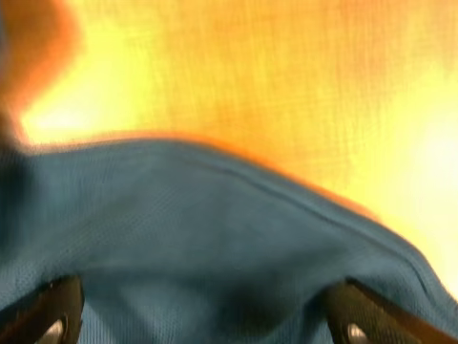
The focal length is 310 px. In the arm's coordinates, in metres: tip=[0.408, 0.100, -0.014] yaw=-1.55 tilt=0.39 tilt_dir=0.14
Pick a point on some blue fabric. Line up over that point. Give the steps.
Blue fabric: at (205, 247)
Spot straight below the gripper: (209, 282)
Gap right in the image ≈ -0.001 m
Gap up in the image ≈ 0.011 m
Image right, in the arm's axes = (cos(yaw), sin(yaw)) = (cos(-1.55), sin(-1.55)) = (0.021, -1.000)
Image up, in the arm's axes = (-sin(yaw), cos(yaw)) = (1.000, 0.021)
Move = gap right * image right + gap up * image up = -0.001 * (0.021, -1.000) + 0.011 * (1.000, 0.021) = (0.011, 0.001) m
New position = tip + move = (0.408, 0.100) + (0.011, 0.001) = (0.419, 0.101) m
Length of the move = sqrt(0.011^2 + 0.001^2) = 0.011 m
Already lined up (within 0.02 m)? 0.011 < 0.02, so yes
